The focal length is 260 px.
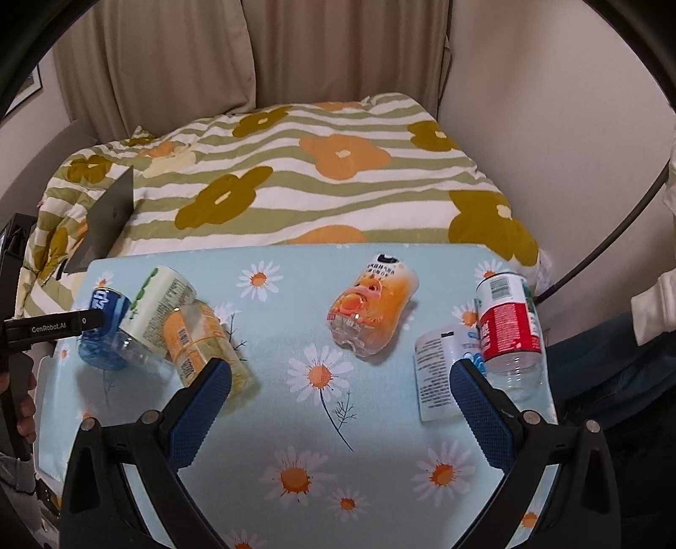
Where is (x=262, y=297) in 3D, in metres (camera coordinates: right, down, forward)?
(-0.085, 0.012, 0.281)

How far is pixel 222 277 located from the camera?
11.62 inches

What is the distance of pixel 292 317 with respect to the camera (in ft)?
0.88

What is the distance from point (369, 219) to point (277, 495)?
0.47m

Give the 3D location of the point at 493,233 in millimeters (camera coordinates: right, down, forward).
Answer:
(304, -106, 437)

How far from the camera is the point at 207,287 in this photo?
0.942 feet

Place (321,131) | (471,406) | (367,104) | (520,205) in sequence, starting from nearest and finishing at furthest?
(471,406) → (520,205) → (321,131) → (367,104)

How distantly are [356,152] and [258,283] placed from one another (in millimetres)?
665

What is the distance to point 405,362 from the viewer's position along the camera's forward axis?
24.3 centimetres

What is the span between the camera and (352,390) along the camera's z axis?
0.751ft

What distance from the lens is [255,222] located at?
567mm

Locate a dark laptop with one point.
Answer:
(105, 220)

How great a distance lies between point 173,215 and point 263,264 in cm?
55.4

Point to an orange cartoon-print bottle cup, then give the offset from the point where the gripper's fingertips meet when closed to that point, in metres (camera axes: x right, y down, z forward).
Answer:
(371,308), offset (0.026, -0.019, 0.081)

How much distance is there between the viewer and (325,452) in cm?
19.7

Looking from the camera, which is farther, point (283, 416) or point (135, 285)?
point (135, 285)

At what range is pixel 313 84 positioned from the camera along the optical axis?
106.3 cm

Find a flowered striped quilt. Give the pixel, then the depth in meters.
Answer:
[338,178], 0.702 meters

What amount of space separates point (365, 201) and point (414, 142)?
17.80 inches
